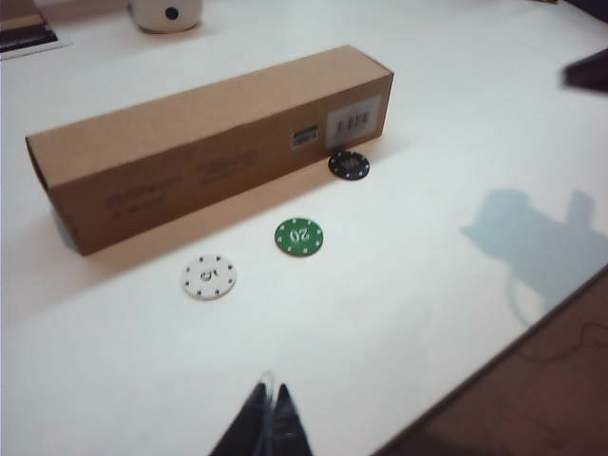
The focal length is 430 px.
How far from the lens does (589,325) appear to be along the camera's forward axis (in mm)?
1138

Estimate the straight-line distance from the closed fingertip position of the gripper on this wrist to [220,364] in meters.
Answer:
0.187

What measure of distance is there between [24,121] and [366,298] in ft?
1.199

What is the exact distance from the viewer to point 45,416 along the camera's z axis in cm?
24.4

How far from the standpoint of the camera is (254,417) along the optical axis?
0.084 metres

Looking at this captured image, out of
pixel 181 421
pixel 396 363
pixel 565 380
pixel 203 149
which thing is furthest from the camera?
pixel 565 380

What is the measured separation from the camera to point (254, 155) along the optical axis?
350 mm

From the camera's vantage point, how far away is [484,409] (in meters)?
0.976

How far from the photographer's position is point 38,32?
52.4 cm

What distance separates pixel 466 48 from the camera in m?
0.566

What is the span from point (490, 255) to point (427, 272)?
2.24 inches

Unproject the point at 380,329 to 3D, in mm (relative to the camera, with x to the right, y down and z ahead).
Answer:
(46, 68, 292)

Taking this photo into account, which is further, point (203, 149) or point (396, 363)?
point (203, 149)

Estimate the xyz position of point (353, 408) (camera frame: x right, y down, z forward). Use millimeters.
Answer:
(25, 106, 257)

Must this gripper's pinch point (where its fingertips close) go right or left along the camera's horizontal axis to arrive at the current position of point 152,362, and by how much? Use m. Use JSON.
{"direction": "left", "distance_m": 0.090}

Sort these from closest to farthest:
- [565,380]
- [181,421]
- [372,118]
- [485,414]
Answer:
[181,421] → [372,118] → [485,414] → [565,380]

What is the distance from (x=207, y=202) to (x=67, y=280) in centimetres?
11.4

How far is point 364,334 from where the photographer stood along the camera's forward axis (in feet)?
0.947

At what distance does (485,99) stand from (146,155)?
378 millimetres

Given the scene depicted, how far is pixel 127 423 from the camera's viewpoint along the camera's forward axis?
9.63 inches

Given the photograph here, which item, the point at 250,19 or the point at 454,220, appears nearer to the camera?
the point at 454,220

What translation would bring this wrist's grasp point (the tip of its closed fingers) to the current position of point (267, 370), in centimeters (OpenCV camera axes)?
(-1.9, 5.0, 17.4)

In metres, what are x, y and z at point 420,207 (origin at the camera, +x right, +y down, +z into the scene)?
(0.093, -0.019, 0.371)

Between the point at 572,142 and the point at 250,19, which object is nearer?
the point at 572,142

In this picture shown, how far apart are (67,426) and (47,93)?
350 mm

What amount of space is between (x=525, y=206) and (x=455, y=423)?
73.9 cm

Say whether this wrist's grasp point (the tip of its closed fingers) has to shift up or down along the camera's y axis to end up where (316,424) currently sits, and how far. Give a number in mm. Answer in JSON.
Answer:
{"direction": "down", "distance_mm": 75}
